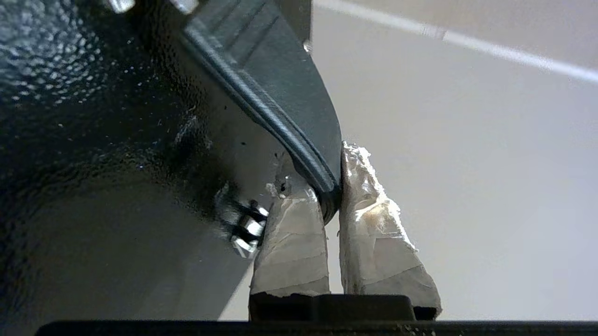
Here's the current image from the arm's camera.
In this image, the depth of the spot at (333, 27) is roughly 19 inches.
